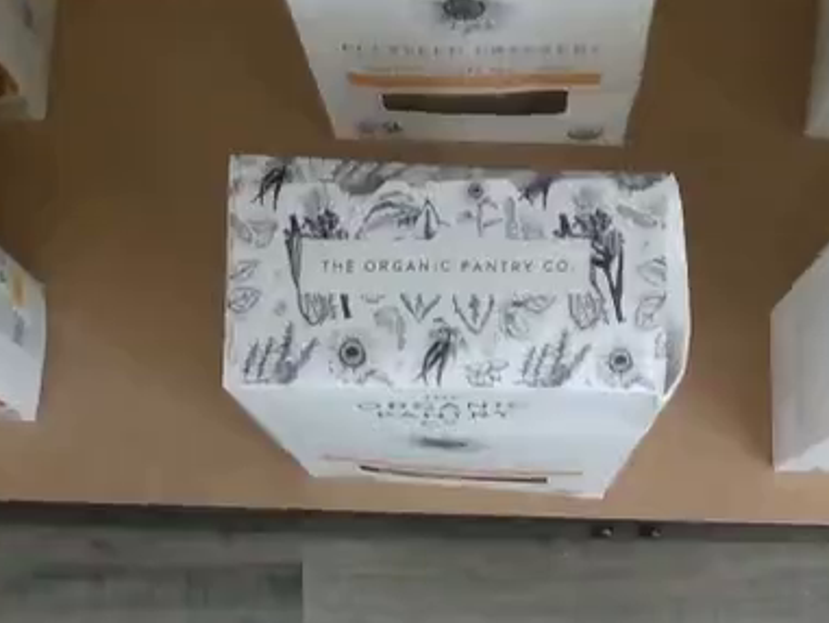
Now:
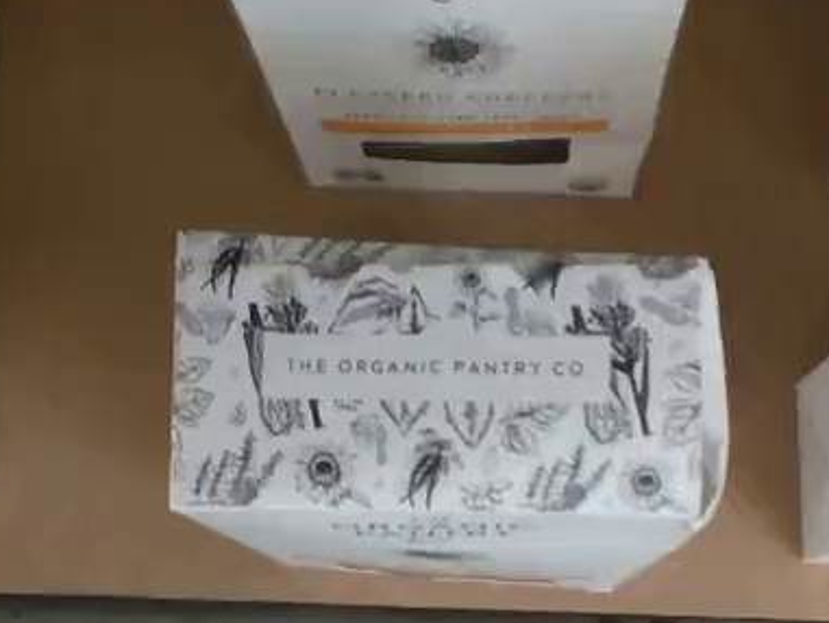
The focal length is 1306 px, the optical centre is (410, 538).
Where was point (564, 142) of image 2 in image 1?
[562, 94]
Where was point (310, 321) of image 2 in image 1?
[341, 228]
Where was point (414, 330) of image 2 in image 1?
[428, 235]
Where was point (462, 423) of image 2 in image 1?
[467, 313]
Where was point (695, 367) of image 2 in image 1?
[661, 262]
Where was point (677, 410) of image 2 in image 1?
[646, 300]
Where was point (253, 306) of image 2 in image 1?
[293, 216]
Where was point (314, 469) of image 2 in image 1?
[344, 353]
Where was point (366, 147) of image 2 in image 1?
[387, 99]
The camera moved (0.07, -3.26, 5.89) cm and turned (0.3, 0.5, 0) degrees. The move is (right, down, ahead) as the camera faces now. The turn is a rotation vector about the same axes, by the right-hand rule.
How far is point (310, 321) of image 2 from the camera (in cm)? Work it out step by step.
In image 1: (341, 228)
Lens distortion: small
With the camera's turn undone = (341, 228) rotated by (-0.3, -0.5, 0) degrees = (330, 235)
Shift in y = 235 − 321 = -86 px
Pixels from centre = 235 − 538 = -303 px
Depth = (focal length × move down − pixels from centre × move ahead) ÷ shift = (1306 × (-3.26) − (-303) × 5.89) ÷ (-86) = (-4257.56 − (-1784.67)) ÷ (-86) = -2472.89 ÷ (-86) = 28.8 cm
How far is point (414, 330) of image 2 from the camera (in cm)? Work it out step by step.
In image 1: (428, 235)
Lens distortion: small
With the camera's turn undone = (428, 235) rotated by (-0.3, -0.5, 0) degrees = (417, 242)
Shift in y = 242 − 330 = -88 px
Pixels from centre = 242 − 538 = -296 px
Depth = (focal length × move down − pixels from centre × move ahead) ÷ shift = (1306 × (-3.26) − (-296) × 5.89) ÷ (-88) = (-4257.56 − (-1743.44)) ÷ (-88) = -2514.12 ÷ (-88) = 28.6 cm
